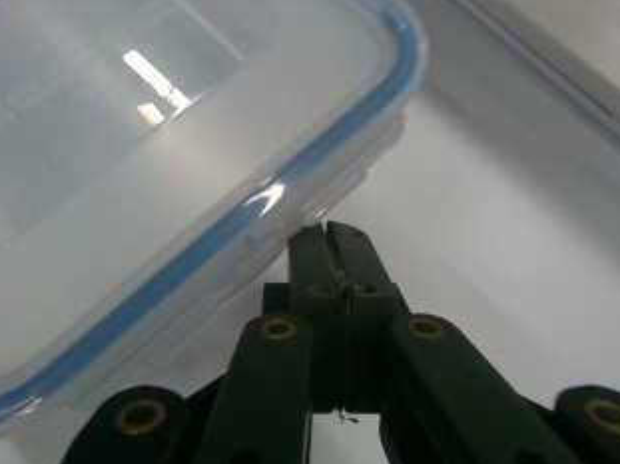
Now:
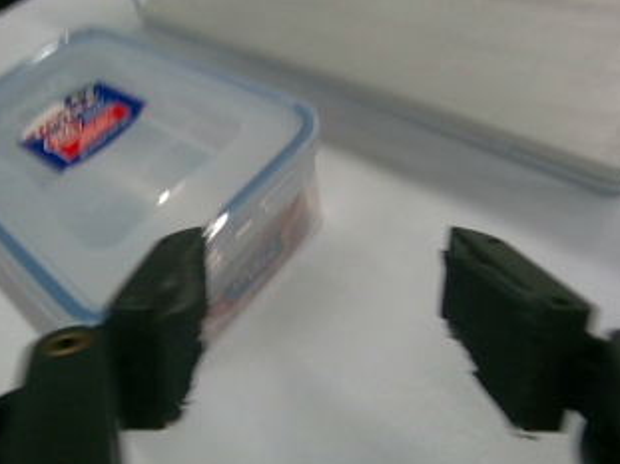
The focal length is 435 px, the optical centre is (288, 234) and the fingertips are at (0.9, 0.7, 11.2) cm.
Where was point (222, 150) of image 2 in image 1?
[259, 57]
